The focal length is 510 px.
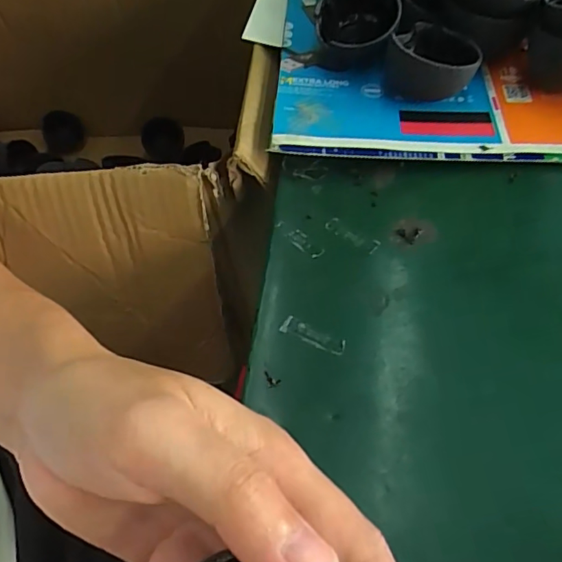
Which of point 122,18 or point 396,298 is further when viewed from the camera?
point 122,18

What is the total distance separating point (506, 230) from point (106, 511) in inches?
9.81

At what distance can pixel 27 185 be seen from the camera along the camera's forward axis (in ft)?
1.08

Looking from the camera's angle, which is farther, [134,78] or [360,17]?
[134,78]

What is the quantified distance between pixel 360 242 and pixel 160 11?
45.8 centimetres

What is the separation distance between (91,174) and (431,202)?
216mm

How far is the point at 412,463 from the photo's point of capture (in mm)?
229

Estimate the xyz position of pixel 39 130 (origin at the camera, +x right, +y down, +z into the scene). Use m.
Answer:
(-0.365, -0.227, 0.765)

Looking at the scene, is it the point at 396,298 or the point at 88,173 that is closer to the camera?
the point at 396,298

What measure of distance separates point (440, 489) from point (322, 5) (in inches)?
12.72

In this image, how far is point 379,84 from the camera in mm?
359

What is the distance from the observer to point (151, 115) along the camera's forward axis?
0.73 metres

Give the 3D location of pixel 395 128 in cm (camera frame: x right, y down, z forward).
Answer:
(7.5, -10.0, 33.2)

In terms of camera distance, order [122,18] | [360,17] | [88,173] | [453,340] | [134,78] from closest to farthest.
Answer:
[453,340], [88,173], [360,17], [122,18], [134,78]

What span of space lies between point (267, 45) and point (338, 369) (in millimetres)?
264

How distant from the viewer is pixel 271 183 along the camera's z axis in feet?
1.12

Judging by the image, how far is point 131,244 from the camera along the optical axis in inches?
13.83

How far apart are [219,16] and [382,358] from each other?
18.82 inches

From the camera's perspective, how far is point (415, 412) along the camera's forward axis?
0.24 m

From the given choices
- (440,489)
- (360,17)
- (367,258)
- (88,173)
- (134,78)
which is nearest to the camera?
(440,489)

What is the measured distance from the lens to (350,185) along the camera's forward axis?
32.5cm

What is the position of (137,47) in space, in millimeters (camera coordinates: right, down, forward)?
(-182, -297, 645)

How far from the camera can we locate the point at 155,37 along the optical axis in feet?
2.05
